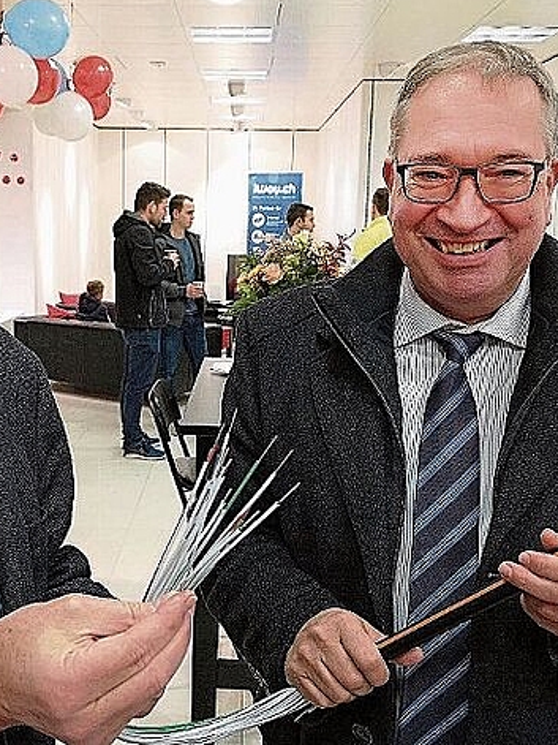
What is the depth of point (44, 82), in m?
6.01
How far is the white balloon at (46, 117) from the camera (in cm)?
664.5
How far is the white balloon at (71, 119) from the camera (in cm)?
658.2
